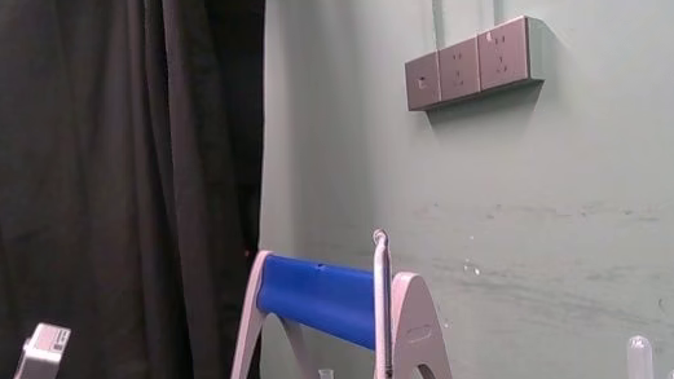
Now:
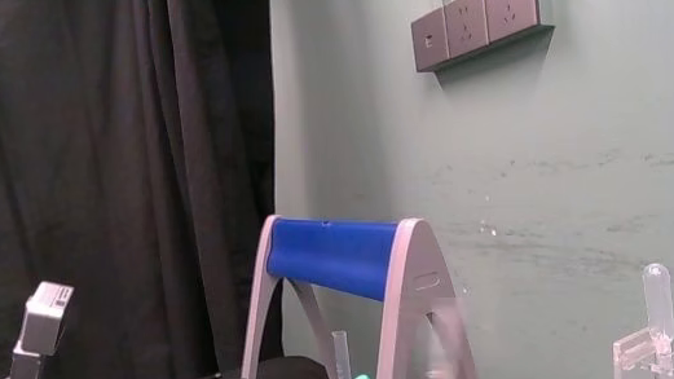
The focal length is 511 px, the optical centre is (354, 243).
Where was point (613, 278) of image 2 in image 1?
[591, 325]
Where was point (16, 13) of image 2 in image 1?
[8, 26]
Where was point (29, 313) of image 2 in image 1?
[27, 357]
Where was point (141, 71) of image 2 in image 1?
[134, 92]
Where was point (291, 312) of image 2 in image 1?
[270, 336]
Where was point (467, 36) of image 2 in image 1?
[459, 82]
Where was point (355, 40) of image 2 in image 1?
[348, 73]
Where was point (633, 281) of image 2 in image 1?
[610, 328]
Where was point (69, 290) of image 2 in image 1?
[66, 333]
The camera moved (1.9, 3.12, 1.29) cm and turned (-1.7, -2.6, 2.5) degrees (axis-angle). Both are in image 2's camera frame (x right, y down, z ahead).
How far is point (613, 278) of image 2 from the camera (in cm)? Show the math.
In image 1: (591, 325)
Lens distortion: small
With the camera's turn undone = (591, 325) rotated by (1.7, 2.6, -2.5) degrees = (622, 300)
Disparity in y = 300 - 278 = 22 px
Pixels from centre = 300 - 243 = 57 px
Depth = (focal length · move down - pixels from centre · move ahead) / disparity = (511 · 3.12 - 57 · 1.29) / 22 = (1594.32 - 73.53) / 22 = 1520.79 / 22 = 69.1 cm
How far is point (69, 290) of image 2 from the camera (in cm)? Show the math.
In image 1: (66, 333)
Lens distortion: small
With the camera's turn undone = (66, 333) rotated by (1.7, 2.6, -2.5) degrees = (101, 327)
Disparity in y = 327 - 290 = 37 px
Pixels from centre = 327 - 243 = 84 px
Depth = (focal length · move down - pixels from centre · move ahead) / disparity = (511 · 3.12 - 84 · 1.29) / 37 = (1594.32 - 108.36) / 37 = 1485.96 / 37 = 40.2 cm
